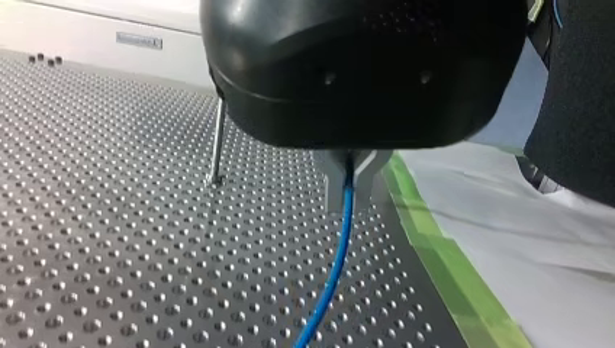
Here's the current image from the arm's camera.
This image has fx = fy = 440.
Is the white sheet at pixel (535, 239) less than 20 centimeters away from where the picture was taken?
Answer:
nope
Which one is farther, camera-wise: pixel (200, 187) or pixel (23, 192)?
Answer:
pixel (200, 187)
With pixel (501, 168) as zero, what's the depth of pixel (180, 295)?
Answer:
roughly -47.2 centimeters
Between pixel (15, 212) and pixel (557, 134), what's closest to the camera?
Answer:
pixel (15, 212)
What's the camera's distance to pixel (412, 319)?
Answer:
roughly 31.0 centimeters
